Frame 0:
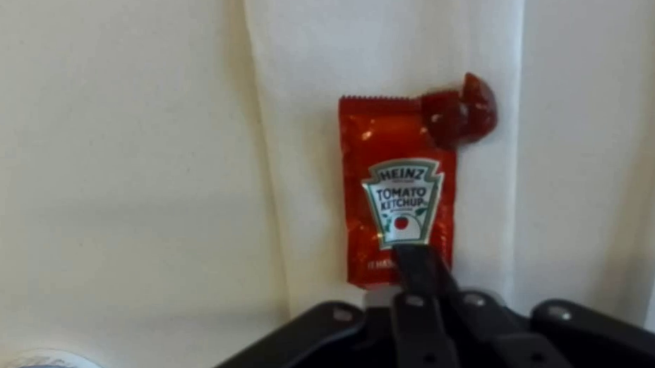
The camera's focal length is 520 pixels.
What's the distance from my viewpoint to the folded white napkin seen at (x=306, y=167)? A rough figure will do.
roughly 18 cm
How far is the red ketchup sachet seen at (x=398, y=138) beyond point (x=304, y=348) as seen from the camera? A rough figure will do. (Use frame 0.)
roughly 6 cm
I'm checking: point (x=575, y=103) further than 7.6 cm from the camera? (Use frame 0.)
yes
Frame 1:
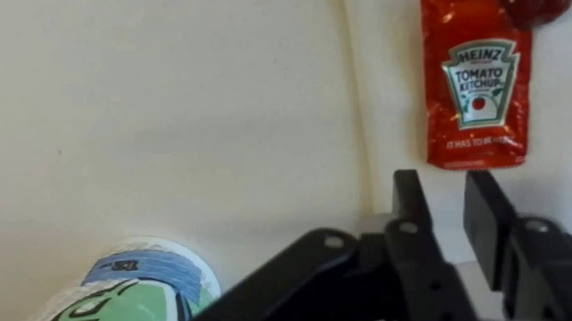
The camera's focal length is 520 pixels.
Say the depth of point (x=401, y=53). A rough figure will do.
roughly 18 cm
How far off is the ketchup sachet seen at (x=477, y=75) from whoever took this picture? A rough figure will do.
roughly 18 cm
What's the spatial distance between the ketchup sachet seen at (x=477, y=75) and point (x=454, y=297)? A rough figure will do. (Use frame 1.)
roughly 11 cm
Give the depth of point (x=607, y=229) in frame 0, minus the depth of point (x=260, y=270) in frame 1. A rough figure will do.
6 cm
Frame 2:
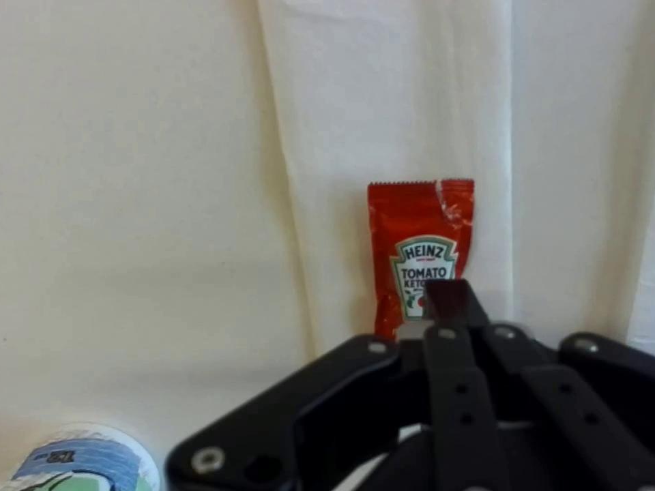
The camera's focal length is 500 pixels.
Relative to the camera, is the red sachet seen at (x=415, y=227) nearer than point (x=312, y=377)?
no
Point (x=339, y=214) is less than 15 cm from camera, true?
no
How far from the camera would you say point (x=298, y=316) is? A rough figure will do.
roughly 21 cm
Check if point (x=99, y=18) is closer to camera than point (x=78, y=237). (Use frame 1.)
yes
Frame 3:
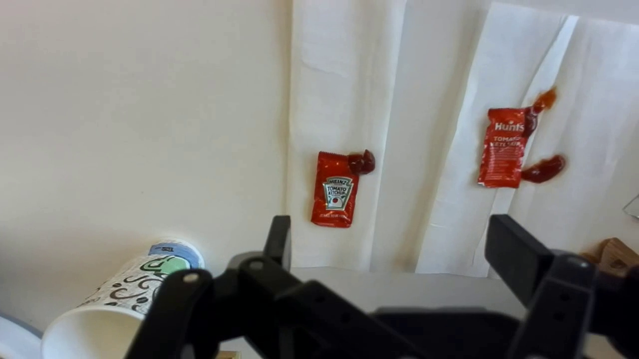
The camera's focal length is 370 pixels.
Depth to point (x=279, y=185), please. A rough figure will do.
roughly 32 cm
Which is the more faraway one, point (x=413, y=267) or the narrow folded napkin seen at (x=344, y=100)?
point (x=413, y=267)
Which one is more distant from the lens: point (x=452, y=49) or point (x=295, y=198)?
point (x=295, y=198)
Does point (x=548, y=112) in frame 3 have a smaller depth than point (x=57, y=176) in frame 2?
no
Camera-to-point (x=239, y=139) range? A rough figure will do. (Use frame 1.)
roughly 21 cm
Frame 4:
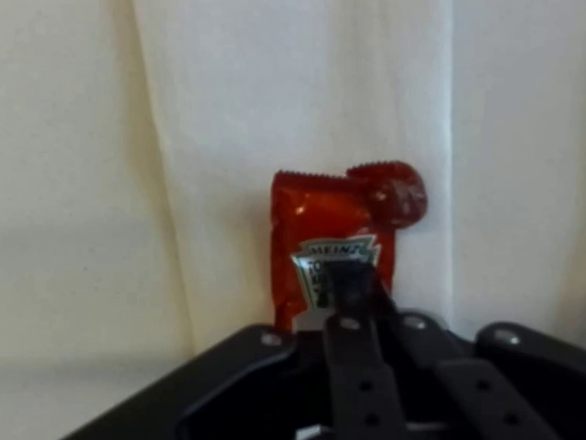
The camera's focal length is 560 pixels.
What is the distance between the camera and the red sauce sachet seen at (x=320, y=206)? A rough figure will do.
roughly 15 cm
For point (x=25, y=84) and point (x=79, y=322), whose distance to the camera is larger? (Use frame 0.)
point (x=79, y=322)
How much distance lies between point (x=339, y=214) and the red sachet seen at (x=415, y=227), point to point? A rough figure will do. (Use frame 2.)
roughly 3 cm
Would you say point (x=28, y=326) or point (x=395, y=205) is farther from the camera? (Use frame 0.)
point (x=28, y=326)
